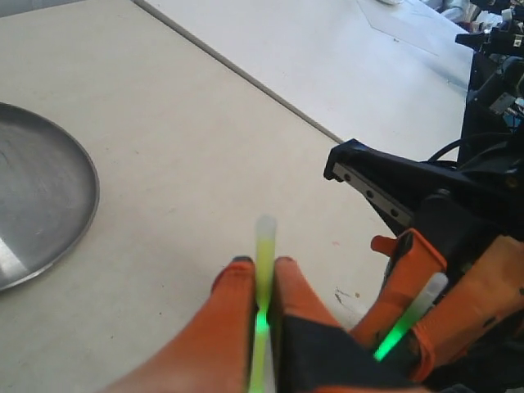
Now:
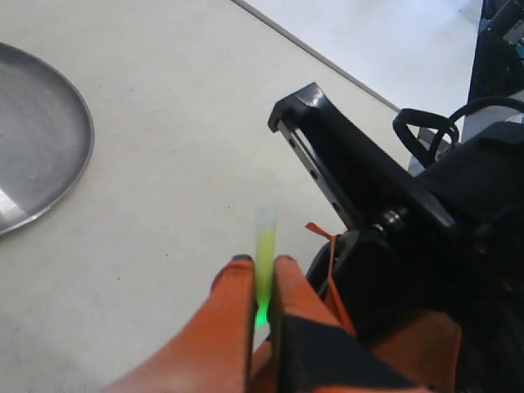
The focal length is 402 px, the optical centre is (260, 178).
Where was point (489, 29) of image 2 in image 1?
[476, 99]
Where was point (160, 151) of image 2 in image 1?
[160, 210]
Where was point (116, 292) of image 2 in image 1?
[110, 351]
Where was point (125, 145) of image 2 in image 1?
[128, 204]
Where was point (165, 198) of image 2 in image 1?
[163, 256]
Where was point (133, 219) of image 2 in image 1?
[130, 277]
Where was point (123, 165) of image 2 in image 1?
[124, 224]
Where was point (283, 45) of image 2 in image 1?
[281, 112]
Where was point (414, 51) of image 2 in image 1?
[404, 119]
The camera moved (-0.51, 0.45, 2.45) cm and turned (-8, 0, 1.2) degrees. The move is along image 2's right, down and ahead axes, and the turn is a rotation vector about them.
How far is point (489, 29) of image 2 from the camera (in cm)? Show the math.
In image 1: (476, 99)
Lens distortion: small
Without the rotation = (476, 99) rotated by (8, 0, -1.2) degrees = (482, 34)
Parallax in x = 482 - 489 = -7 px, too small to triangulate
Depth ~ 111.7 cm
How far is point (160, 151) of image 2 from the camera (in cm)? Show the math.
In image 1: (160, 210)
Lens distortion: small
Without the rotation = (160, 210) rotated by (8, 0, -1.2) degrees = (160, 156)
Parallax in y = 156 - 151 = 5 px, too small to triangulate
Depth ~ 47.2 cm
